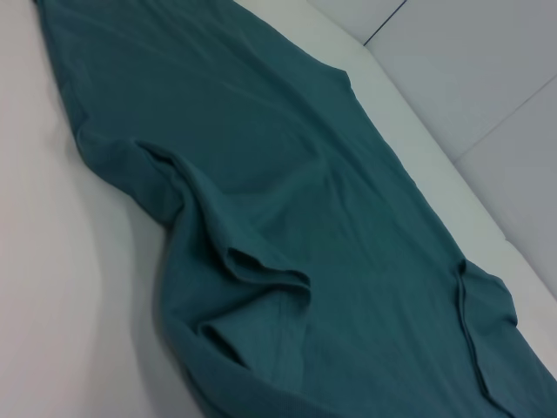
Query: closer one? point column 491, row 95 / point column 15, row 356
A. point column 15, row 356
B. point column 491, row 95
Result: A
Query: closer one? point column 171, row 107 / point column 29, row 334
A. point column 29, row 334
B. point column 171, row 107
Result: A
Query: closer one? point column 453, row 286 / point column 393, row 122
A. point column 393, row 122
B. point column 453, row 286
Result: B
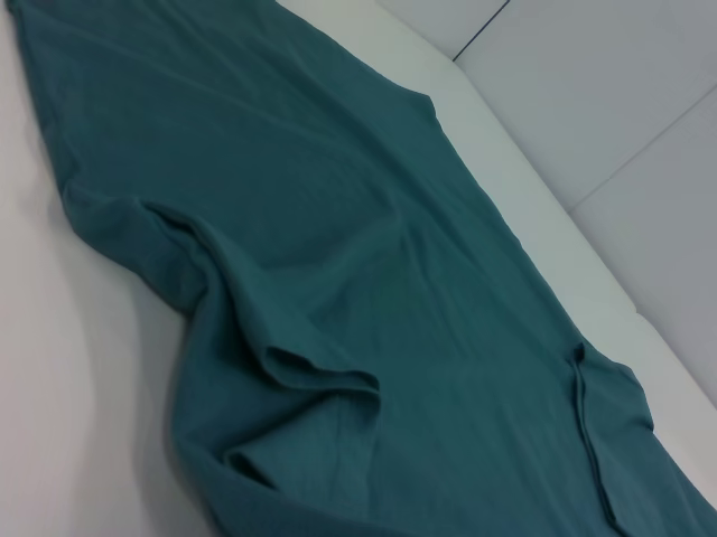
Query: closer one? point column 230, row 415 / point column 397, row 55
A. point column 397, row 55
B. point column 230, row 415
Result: B
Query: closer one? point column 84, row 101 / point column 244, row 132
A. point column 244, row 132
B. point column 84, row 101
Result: B
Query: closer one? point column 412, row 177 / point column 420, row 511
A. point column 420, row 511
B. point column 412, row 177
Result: A
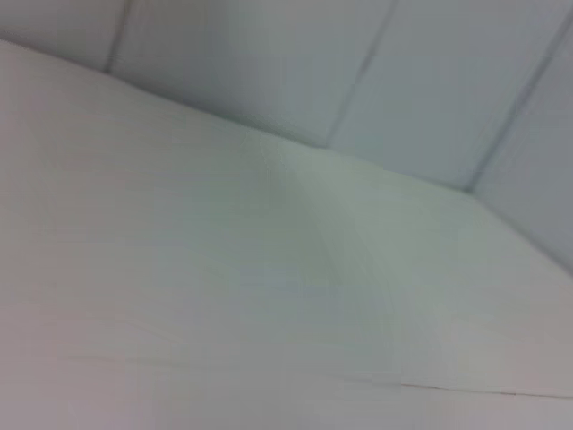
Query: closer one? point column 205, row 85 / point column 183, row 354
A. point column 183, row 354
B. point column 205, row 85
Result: A
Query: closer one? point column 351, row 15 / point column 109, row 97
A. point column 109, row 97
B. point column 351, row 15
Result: A
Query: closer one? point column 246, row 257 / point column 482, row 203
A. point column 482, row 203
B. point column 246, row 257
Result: B
